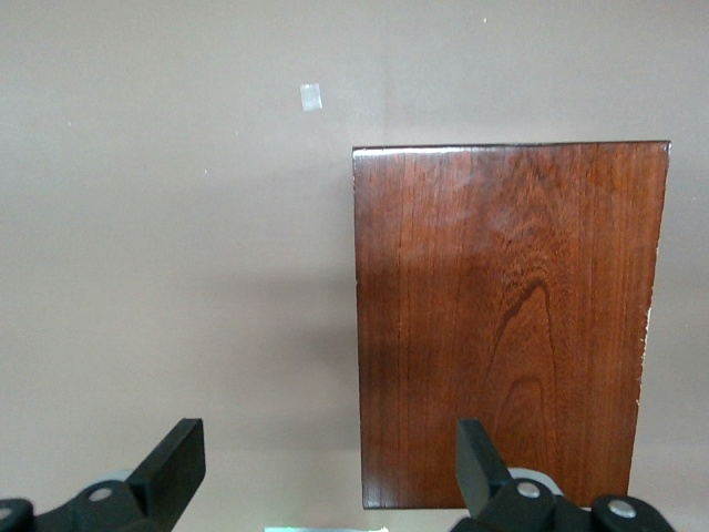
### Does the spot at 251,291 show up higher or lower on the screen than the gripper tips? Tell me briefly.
The spot at 251,291 is higher in the picture.

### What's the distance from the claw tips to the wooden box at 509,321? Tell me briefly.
My estimate: 10.0 in.

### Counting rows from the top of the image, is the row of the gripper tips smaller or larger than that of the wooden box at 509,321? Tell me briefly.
The row number is larger for the gripper tips.

